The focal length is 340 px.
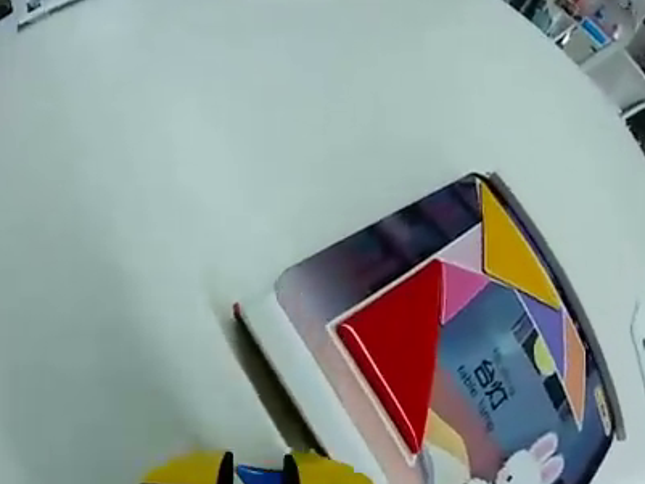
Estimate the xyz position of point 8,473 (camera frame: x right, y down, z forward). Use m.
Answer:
(-0.138, 0.101, 0.076)

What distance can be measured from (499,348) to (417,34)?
1.007 ft

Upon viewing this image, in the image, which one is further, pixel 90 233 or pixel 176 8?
pixel 176 8

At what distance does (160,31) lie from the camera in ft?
0.733

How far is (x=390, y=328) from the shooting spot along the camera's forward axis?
13.0 cm

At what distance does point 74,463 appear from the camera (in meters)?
0.091

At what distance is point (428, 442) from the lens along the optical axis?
0.367 ft

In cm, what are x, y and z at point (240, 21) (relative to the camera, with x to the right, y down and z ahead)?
(-5.8, -19.3, 24.4)

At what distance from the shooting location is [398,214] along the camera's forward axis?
0.520ft

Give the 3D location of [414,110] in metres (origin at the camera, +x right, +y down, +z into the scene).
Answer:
(0.068, -0.095, 0.227)

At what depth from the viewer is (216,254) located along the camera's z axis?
14.7 cm

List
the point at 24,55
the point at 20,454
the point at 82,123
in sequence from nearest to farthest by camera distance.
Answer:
the point at 20,454 → the point at 82,123 → the point at 24,55

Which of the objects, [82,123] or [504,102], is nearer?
[82,123]

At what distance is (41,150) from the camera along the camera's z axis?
5.99 inches

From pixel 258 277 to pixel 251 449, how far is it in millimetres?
74

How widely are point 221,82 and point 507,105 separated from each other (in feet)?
0.849

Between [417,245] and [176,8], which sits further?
[176,8]

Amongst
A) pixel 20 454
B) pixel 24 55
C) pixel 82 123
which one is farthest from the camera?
pixel 24 55

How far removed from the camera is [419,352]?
12.8cm

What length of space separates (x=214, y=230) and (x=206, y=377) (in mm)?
66

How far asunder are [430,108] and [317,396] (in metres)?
0.214

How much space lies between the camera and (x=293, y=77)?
8.43 inches

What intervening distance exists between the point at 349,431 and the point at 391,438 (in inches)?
0.68
